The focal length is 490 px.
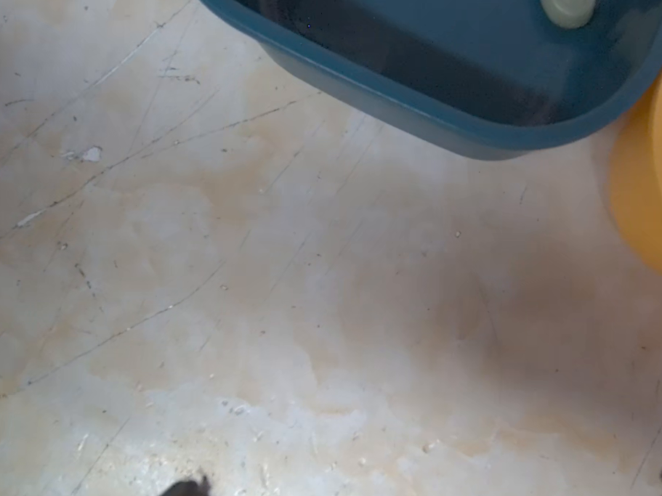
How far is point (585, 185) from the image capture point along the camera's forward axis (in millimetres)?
194

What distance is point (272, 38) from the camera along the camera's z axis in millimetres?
145

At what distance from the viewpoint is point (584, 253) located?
19.1 centimetres

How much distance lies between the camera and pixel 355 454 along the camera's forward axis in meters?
0.197

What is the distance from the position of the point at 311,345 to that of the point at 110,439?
8.2 centimetres

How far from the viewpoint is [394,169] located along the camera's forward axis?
0.673ft

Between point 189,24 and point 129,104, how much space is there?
0.130 ft

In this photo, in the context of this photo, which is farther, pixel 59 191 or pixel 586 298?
pixel 59 191

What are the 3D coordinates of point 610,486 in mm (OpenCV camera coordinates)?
(114, 92, 182)

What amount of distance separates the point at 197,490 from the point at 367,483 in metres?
0.109

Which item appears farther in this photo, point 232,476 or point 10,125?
point 10,125

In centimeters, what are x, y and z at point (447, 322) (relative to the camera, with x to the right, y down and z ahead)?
(4.9, 2.9, 19.7)

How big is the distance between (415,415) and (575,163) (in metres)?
0.121

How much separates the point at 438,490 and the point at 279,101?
0.163 meters

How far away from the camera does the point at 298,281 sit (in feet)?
0.678

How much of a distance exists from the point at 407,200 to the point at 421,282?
1.30 inches

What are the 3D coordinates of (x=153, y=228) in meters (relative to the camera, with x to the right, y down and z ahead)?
(-0.068, -0.008, 0.216)

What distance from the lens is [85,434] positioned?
21.2 centimetres

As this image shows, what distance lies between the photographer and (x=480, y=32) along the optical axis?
20.1 centimetres

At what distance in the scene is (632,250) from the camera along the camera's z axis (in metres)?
0.183

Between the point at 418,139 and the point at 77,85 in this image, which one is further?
the point at 77,85
